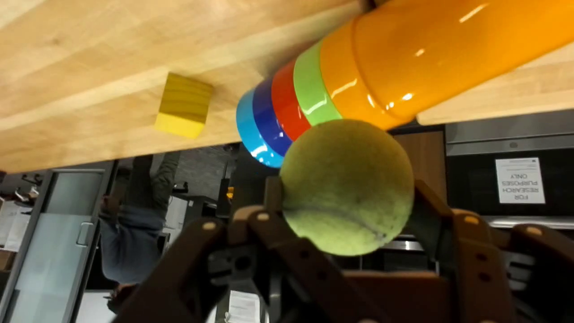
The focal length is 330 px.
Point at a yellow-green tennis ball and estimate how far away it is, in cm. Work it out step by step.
Pixel: (347, 188)
Opposite edges: (341, 119), (354, 256)
Size in pixels = √((354 − 341)² + (256 − 119)²) = 138 px
Actual size ≈ 6.0 cm
Depth = focal length × actual size / size in pixels = 330 × 6.0 / 138 = 14.3 cm
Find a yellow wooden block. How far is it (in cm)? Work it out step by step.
Pixel: (184, 105)
Opposite edges: (176, 135), (192, 78)
Size in pixels = √((192 − 176)² + (135 − 78)²) = 59 px
Actual size ≈ 6.6 cm
Depth = focal length × actual size / size in pixels = 330 × 6.6 / 59 = 36.9 cm
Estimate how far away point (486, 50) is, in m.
0.182
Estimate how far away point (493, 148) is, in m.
2.051
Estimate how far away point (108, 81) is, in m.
0.391
